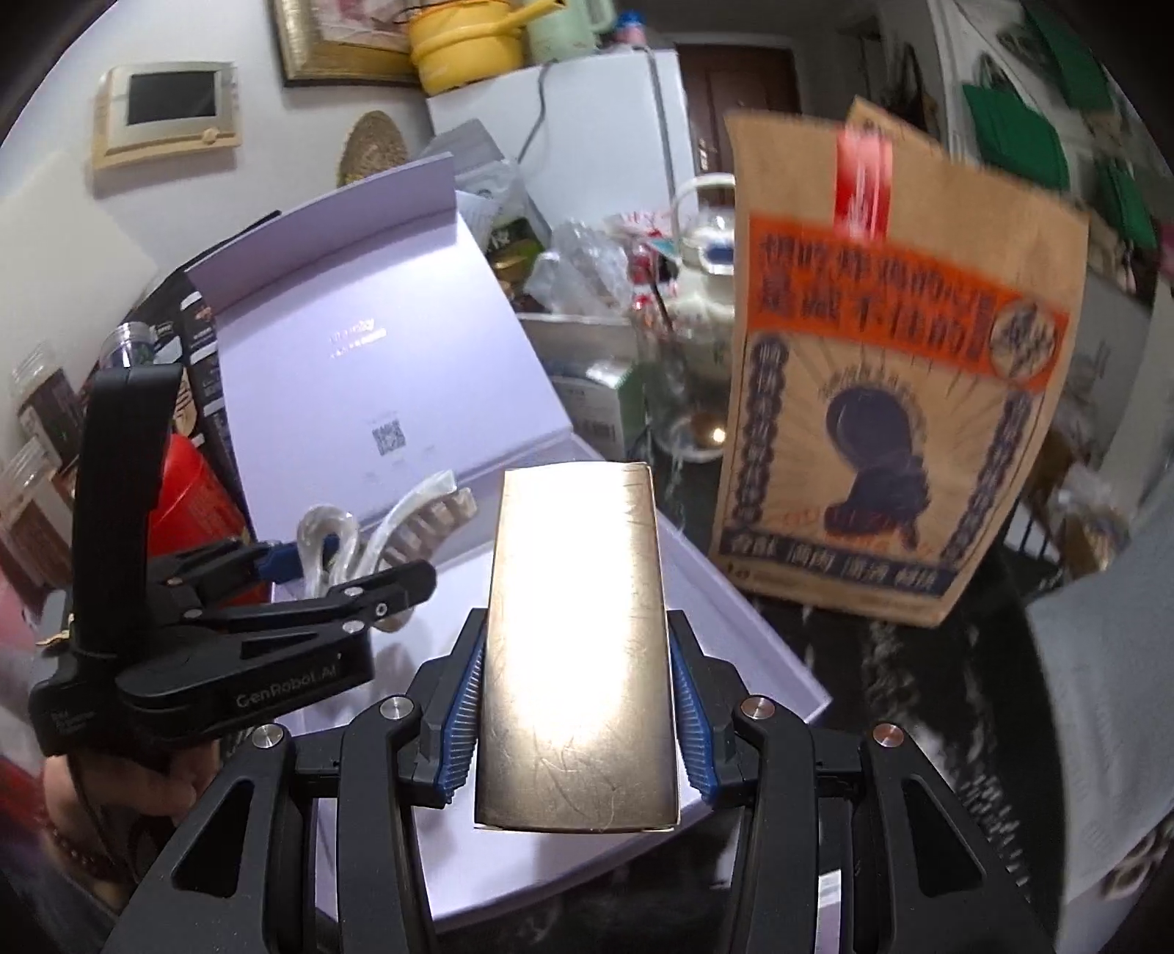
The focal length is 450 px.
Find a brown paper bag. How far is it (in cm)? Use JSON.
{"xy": [880, 382], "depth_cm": 14.2}
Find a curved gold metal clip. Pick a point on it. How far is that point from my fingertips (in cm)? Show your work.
Where the fingertips would meet: pixel (582, 625), depth ≈ 12.9 cm
Curved gold metal clip: pixel (577, 660), depth ≈ 10.1 cm
Ahead = object depth − fingertip depth = 10.1 − 12.9 = -2.8 cm
Right of the fingertips ≈ -0.1 cm
Down from the fingertips ≈ 0.1 cm
Distance = √(ahead² + right² + down²) = √((-2.8)² + (-0.1)² + 0.1²) = 2.8 cm
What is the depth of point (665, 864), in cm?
14.9
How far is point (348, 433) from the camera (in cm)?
26.3
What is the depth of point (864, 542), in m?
0.189
